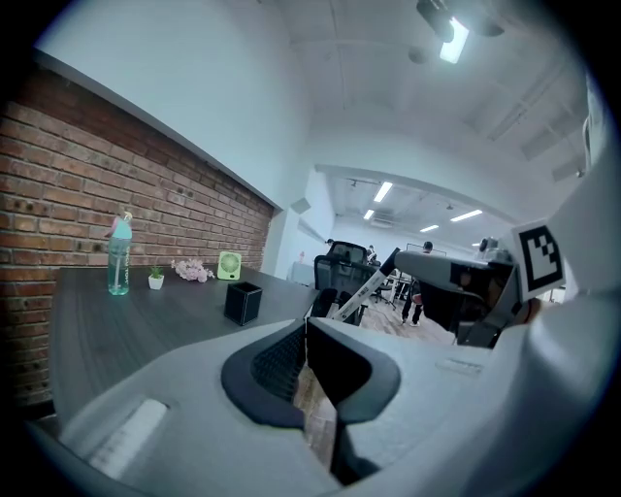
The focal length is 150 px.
> How far from the camera would you say the spot at pixel (327, 199) is? (in feet) Roughly is fine. Digits only.
13
> Find the depth of the spot at pixel (322, 309). (in feet) Roughly is fine. Digits only.
4
> What's the z-distance of the spot at pixel (348, 181) from the camera? (in feet) Roughly is fine. Digits only.
12
> Say which is nearer to the lens: the spot at pixel (412, 328) or the spot at pixel (405, 260).
spot at pixel (405, 260)
